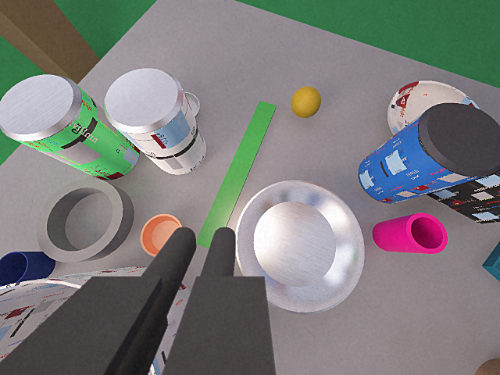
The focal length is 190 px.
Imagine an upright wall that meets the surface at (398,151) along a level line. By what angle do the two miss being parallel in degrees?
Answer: 0
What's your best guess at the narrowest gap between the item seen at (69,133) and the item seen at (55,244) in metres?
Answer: 0.005
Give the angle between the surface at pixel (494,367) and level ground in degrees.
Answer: 85
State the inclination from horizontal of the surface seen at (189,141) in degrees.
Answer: 90
